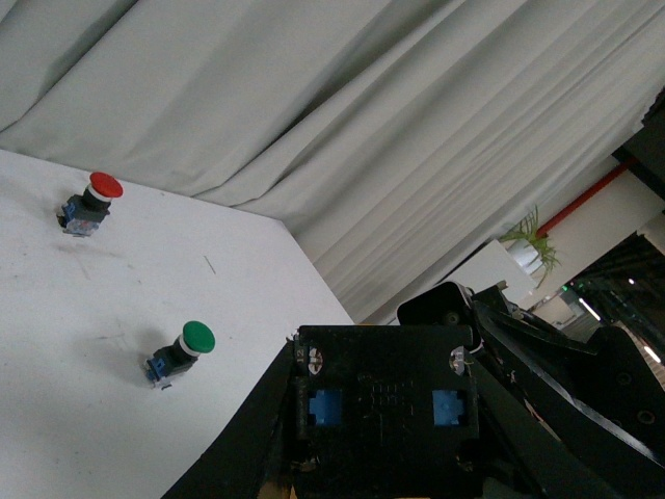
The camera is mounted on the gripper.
**Question:** Is the spot at pixel [140, 178] or the spot at pixel [99, 17] the nearer one?
**Answer:** spot at pixel [99, 17]

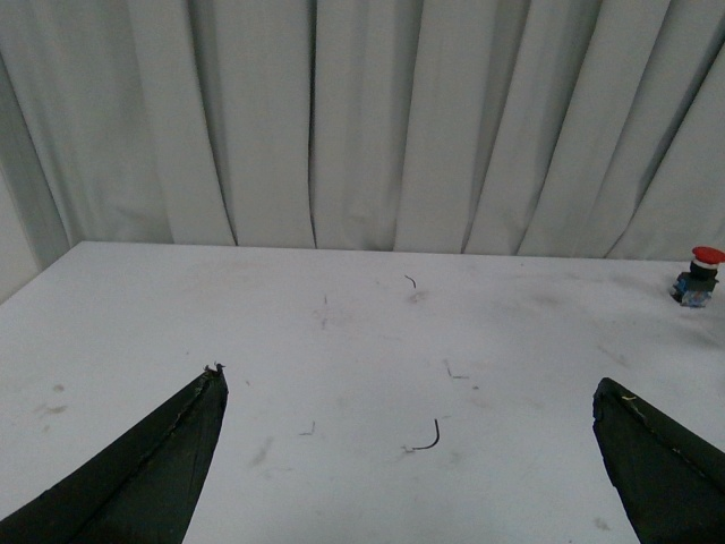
**Question:** Is the spot at pixel [49, 32] or the spot at pixel [168, 410] the nearer one?
**Answer:** spot at pixel [168, 410]

